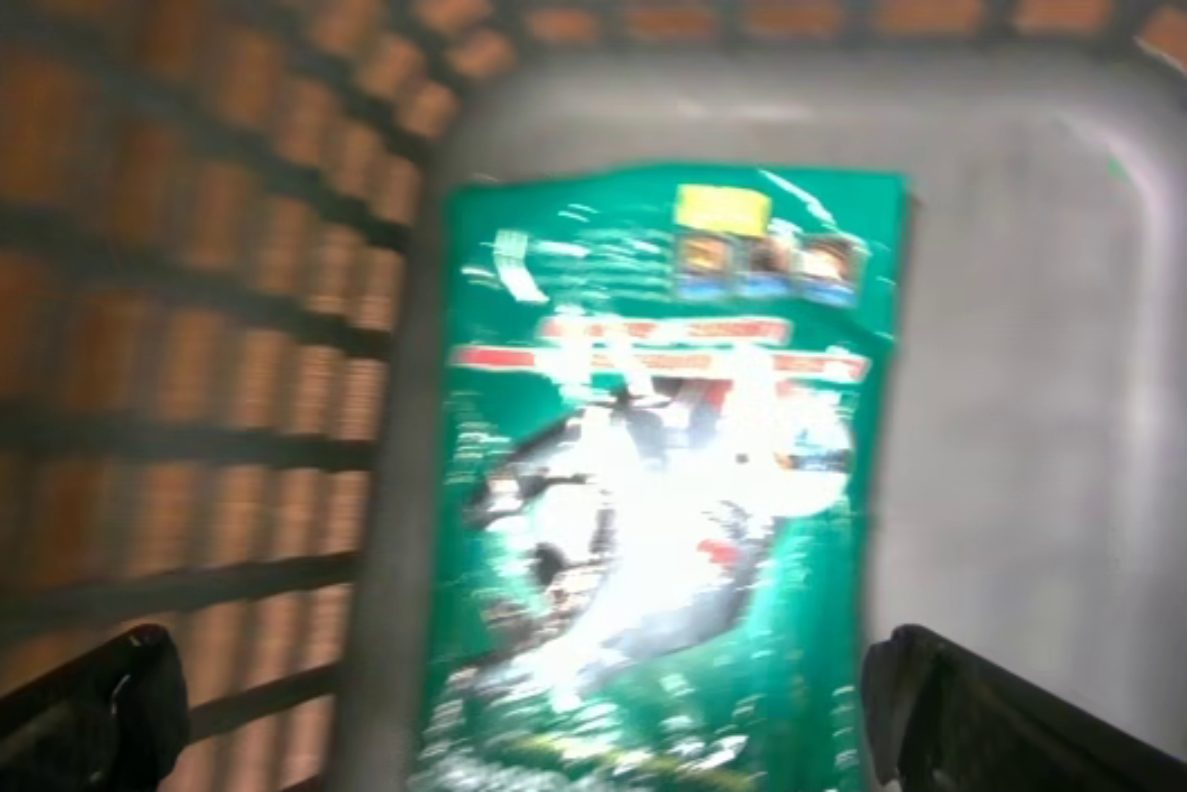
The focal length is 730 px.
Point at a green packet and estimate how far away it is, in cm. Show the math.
Location: (672, 328)
Edge pixels: (442, 476), (867, 503)
Size in pixels = sqrt((867 - 442)^2 + (503 - 476)^2) = 426 px
Physical size: about 13.0 cm
Depth = focal length * physical size / size in pixels = 730 * 13.0 / 426 = 22.3 cm
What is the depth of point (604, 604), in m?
0.225
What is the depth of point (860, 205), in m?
0.215
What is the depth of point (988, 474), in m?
0.200
